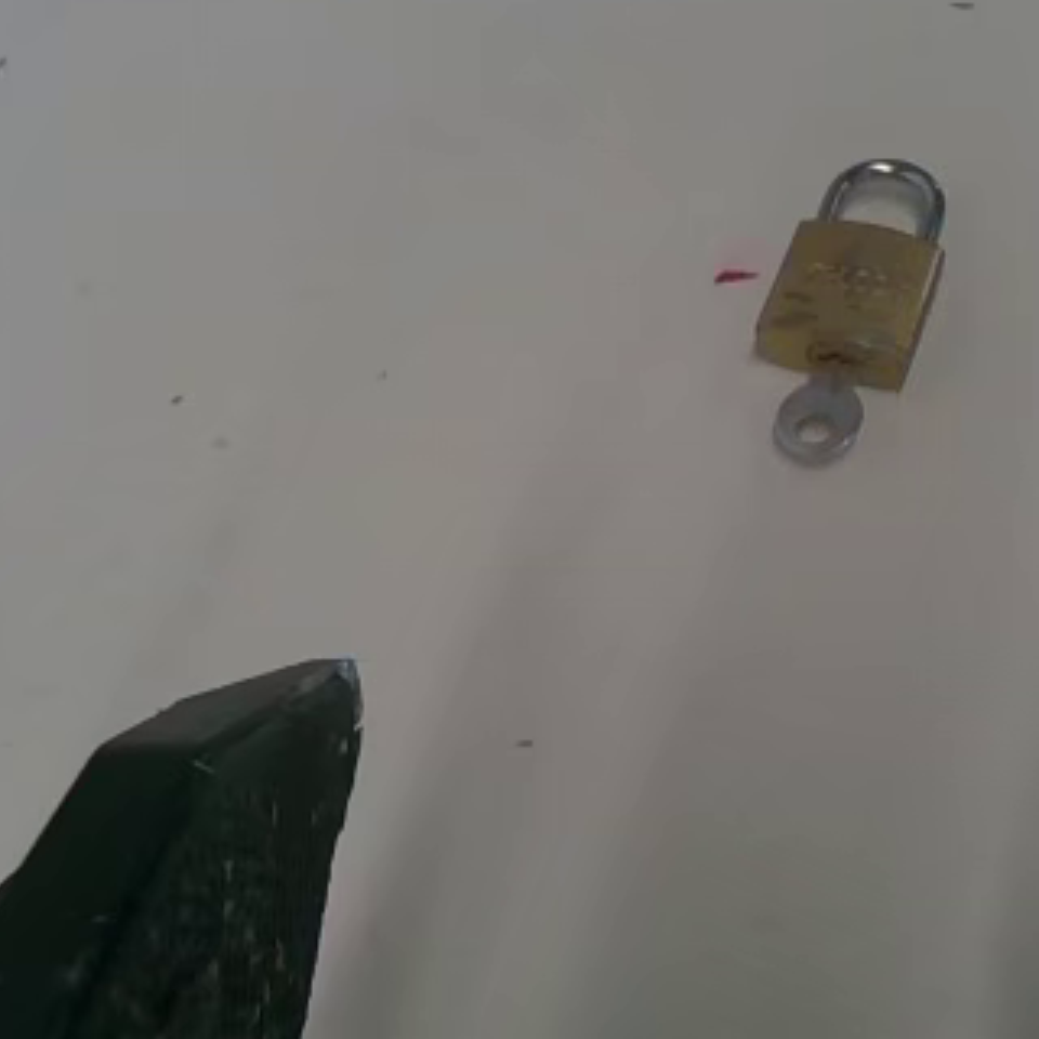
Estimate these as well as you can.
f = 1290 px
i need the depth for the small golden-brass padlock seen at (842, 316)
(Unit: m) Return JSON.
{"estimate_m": 0.185}
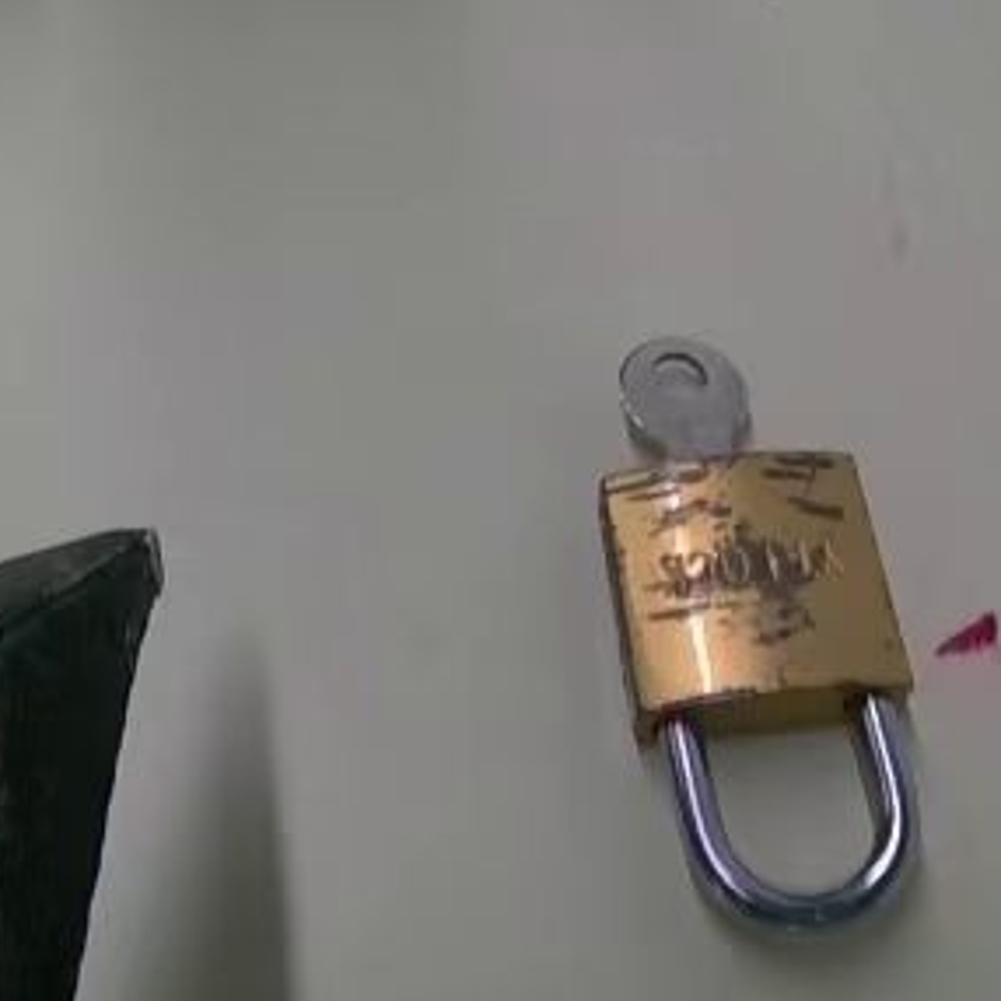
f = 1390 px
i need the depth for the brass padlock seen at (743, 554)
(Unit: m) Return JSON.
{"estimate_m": 0.121}
